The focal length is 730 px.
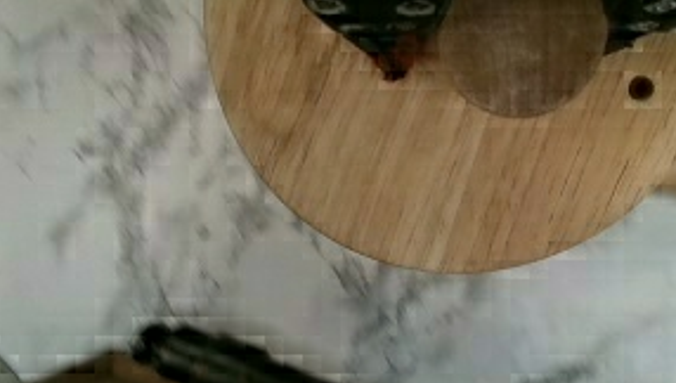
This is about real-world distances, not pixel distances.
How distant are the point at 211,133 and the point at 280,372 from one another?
0.452ft

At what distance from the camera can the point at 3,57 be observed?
0.394 m

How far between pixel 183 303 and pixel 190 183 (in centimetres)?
6.1

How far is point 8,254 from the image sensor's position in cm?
39.7

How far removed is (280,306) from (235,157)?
75mm

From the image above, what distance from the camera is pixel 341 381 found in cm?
34.4

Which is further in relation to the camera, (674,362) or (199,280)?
(199,280)

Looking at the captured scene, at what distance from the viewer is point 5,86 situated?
0.394m

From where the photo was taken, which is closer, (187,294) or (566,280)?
(566,280)

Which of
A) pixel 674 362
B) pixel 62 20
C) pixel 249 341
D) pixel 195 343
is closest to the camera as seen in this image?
pixel 195 343

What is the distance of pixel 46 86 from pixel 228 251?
13.4 cm

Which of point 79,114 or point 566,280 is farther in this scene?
point 79,114

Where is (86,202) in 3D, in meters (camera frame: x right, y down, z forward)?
(-0.131, 0.006, 0.381)

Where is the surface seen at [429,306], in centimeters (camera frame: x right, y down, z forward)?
(4.1, 5.2, 33.0)

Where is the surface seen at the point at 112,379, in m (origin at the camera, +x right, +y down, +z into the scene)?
(-0.101, 0.084, 0.327)

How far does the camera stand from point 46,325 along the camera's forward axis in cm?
39.1

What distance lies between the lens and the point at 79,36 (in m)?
0.379

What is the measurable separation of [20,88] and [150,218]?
0.103 meters

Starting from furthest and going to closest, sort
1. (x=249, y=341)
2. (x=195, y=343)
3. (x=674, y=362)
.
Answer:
(x=249, y=341), (x=674, y=362), (x=195, y=343)

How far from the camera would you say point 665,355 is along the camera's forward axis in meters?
0.304

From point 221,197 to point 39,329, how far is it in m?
0.130

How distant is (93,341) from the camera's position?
0.383 metres

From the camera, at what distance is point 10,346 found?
15.70 inches
